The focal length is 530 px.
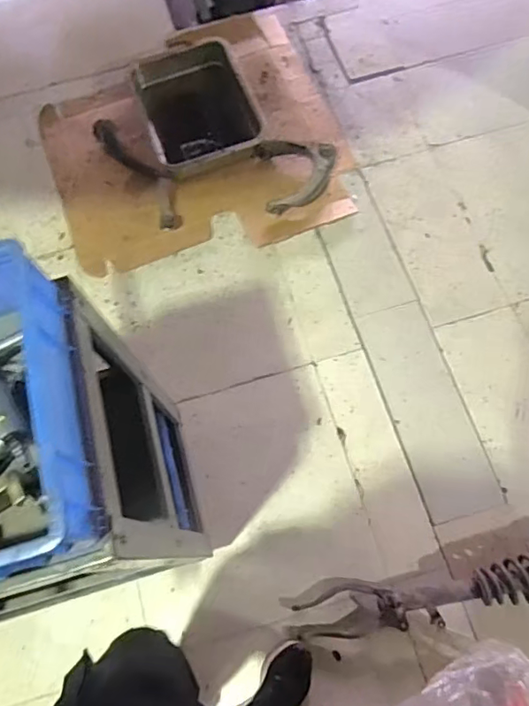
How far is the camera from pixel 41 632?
4.115 feet

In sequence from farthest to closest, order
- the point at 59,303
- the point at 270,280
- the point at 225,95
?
the point at 225,95, the point at 270,280, the point at 59,303

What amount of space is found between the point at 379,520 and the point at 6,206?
140.2cm

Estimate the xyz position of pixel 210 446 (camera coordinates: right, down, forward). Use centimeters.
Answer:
(-13.8, 23.7, 134.6)

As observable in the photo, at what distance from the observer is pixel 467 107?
1610 mm

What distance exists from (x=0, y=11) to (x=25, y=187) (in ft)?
2.338

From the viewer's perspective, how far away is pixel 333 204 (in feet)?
5.042

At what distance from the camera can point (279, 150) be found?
1.606 m

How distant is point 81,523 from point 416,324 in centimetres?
106.9

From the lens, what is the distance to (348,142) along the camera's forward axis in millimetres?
1629

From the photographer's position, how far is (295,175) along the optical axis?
1.631 m

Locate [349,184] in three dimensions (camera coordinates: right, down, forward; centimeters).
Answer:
(25.1, -49.6, 156.2)

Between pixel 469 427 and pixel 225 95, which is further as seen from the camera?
pixel 225 95

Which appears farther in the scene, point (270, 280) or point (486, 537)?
point (270, 280)

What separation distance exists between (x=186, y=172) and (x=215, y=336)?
50.8cm

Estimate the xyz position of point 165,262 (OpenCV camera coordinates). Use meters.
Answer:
(-0.288, -0.265, 1.552)

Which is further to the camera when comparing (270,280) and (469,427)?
(270,280)

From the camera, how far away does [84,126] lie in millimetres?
1665

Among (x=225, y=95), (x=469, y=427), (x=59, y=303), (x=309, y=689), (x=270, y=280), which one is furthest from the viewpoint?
(x=225, y=95)

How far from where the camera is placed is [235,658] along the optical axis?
1186 mm

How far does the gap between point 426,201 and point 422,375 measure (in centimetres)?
51.9

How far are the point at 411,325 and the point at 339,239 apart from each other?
1.069 feet

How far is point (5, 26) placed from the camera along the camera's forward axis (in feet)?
5.915
